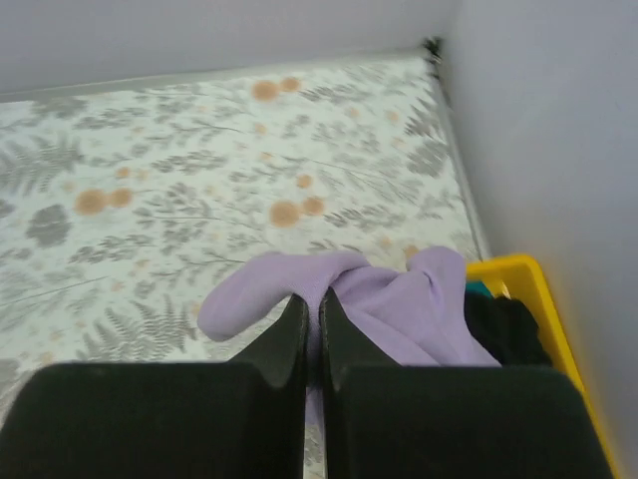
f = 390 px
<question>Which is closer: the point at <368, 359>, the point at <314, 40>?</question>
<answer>point at <368, 359></answer>
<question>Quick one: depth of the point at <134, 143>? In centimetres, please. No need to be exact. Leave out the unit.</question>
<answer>55</answer>
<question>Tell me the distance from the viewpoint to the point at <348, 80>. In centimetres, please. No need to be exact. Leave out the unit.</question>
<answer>59</answer>
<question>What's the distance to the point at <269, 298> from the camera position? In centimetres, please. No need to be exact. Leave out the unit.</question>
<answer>14</answer>
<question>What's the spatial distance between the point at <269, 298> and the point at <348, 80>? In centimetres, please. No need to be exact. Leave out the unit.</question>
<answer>53</answer>
